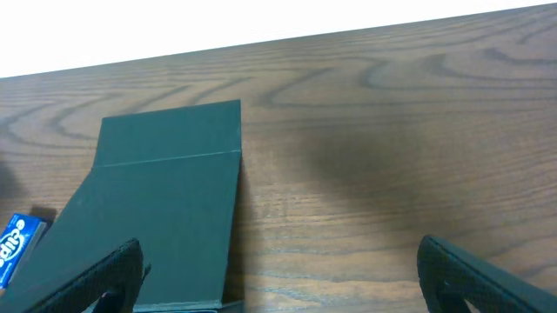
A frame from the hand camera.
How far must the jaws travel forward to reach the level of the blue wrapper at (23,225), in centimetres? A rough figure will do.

19 centimetres

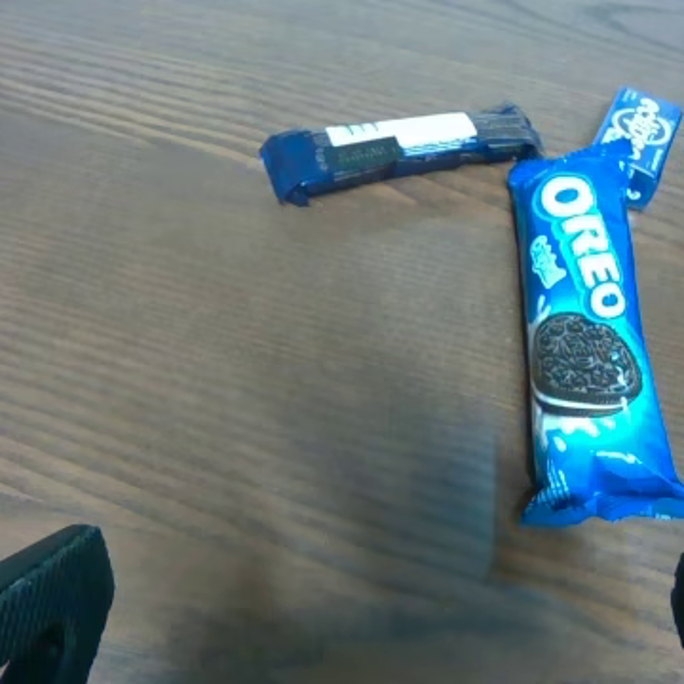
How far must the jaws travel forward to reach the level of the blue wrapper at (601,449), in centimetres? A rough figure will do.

9 centimetres

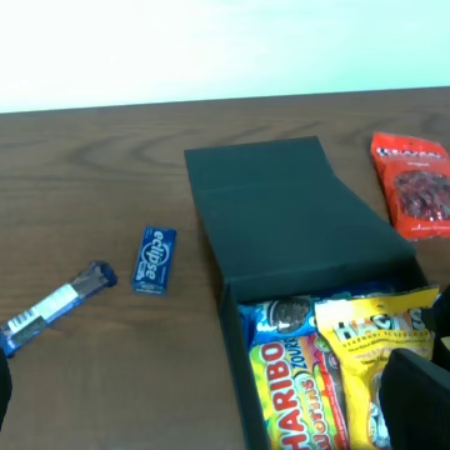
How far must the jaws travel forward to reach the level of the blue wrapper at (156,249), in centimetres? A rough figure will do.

34 centimetres

